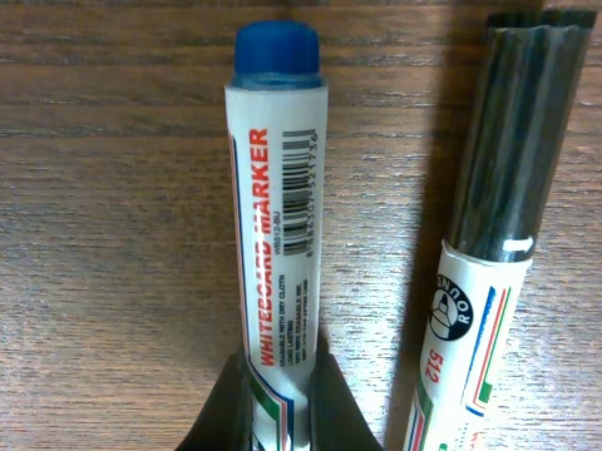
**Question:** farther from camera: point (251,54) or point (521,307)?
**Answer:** Point (521,307).

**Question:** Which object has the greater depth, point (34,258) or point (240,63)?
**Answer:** Point (34,258).

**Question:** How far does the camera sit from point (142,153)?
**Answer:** 0.077 meters.

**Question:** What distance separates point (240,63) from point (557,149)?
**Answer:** 0.052 meters.

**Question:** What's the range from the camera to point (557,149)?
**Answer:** 0.066 meters.

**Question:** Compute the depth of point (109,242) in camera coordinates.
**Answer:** 0.084 meters.

